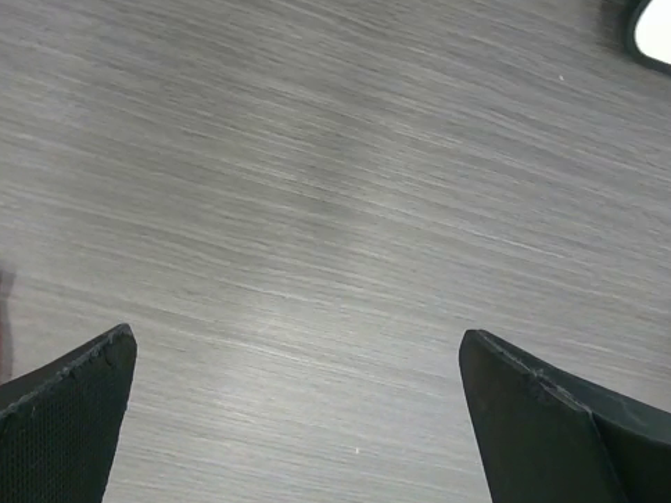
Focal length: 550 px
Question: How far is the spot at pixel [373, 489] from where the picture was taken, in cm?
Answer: Roughly 35.2 centimetres.

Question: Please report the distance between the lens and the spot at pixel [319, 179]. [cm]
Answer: Estimated at 32.4 centimetres.

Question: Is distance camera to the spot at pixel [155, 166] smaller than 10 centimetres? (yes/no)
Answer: No.

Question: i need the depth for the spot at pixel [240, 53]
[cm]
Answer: Estimated at 30.9 centimetres.

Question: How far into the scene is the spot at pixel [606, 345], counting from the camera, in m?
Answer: Roughly 0.366 metres from the viewpoint.

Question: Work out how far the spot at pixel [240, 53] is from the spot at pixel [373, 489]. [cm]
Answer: approx 28.3 centimetres

